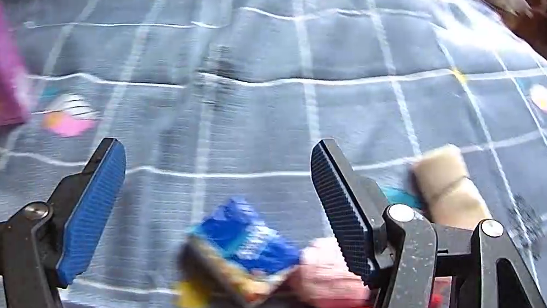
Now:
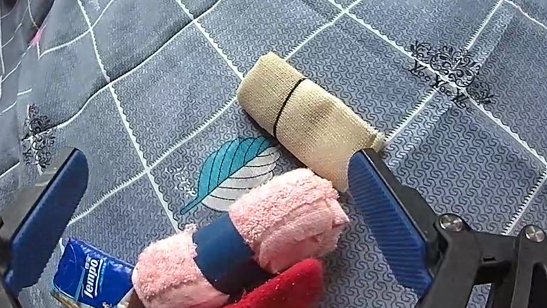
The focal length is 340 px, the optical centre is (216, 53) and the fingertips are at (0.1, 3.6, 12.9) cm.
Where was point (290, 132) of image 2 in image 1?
[446, 206]
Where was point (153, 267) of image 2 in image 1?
[333, 257]
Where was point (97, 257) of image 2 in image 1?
[264, 225]
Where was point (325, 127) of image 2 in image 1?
[468, 216]
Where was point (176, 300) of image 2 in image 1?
[341, 290]
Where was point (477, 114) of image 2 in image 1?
[528, 261]
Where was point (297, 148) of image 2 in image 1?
[443, 219]
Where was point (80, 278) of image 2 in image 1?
[238, 237]
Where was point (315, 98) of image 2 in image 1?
[470, 194]
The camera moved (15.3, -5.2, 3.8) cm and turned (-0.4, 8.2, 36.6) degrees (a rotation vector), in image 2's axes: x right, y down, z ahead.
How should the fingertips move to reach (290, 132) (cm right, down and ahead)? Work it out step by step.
In image 1: (446, 206)
Lens distortion: too large to triangulate
Estimated depth ≈ 20.5 cm
Right of the camera ≈ 4.6 cm
Down from the camera ≈ 5.0 cm
From the fingertips = (right, down, depth) - fingertips = (4.6, 5.0, 20.5) - (0.1, 3.6, 12.9) = (4.5, 1.4, 7.6) cm
Between the fingers? no
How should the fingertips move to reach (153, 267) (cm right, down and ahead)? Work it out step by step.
In image 1: (333, 257)
Lens distortion: too large to triangulate
Estimated depth ≈ 16.3 cm
Right of the camera ≈ -3.6 cm
Down from the camera ≈ 12.2 cm
From the fingertips = (right, down, depth) - fingertips = (-3.6, 12.2, 16.3) - (0.1, 3.6, 12.9) = (-3.7, 8.6, 3.4) cm
Between the fingers? no
